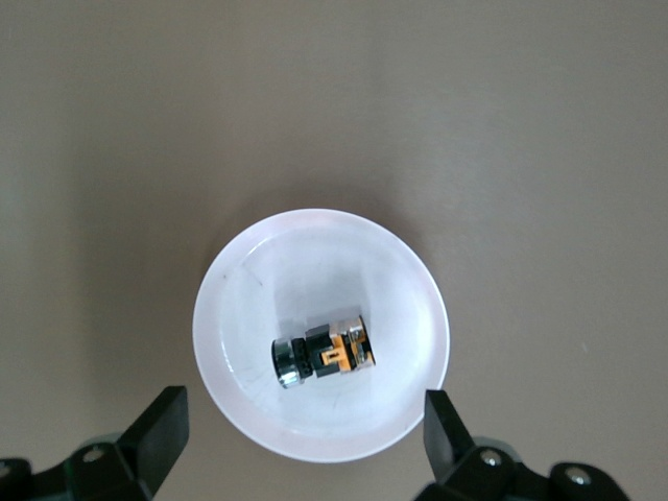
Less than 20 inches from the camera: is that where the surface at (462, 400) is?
Yes
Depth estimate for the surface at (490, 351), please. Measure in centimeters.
~29.0 centimeters
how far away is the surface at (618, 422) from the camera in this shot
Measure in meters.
~0.282 meters
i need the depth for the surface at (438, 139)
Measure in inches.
~11.1 inches
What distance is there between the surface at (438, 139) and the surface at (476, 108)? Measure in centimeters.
~3.2 centimeters
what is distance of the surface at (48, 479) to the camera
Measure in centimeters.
~10.4 centimeters
